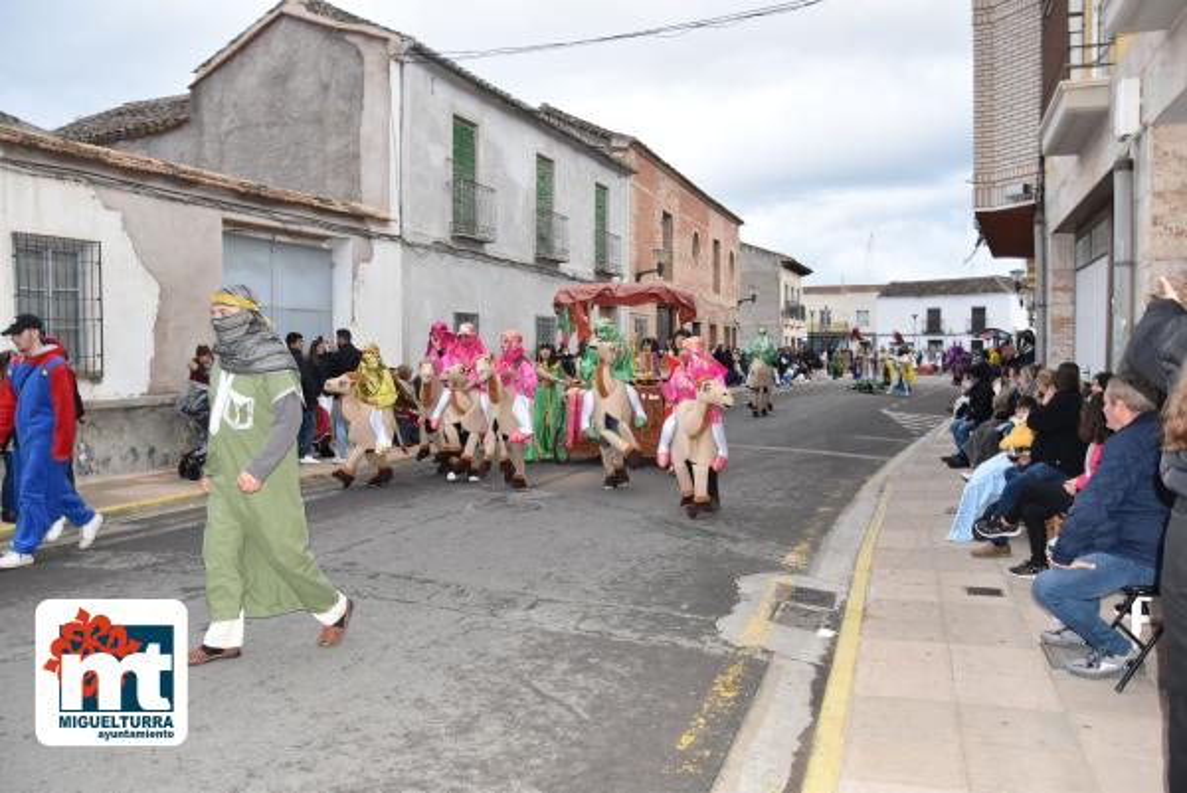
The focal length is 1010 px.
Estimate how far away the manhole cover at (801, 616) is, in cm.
612.5
